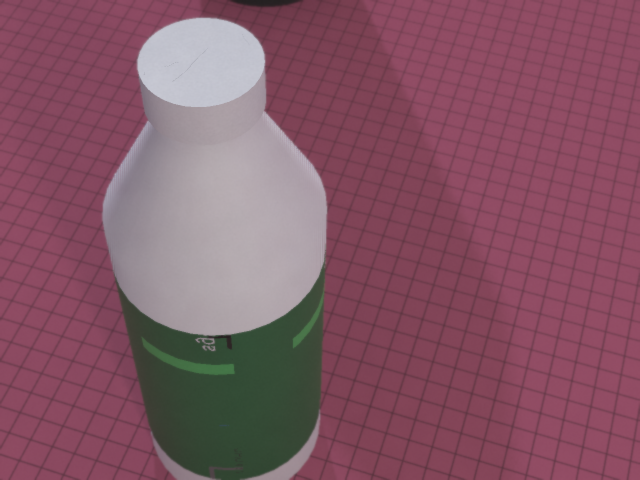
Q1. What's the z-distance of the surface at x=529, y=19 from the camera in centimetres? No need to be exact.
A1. 54 cm

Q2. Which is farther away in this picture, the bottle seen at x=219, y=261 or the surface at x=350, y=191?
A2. The surface at x=350, y=191

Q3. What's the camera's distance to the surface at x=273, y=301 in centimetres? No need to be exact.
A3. 29 cm

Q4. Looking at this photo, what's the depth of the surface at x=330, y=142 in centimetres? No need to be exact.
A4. 49 cm

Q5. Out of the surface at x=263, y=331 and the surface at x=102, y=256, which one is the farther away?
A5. The surface at x=102, y=256

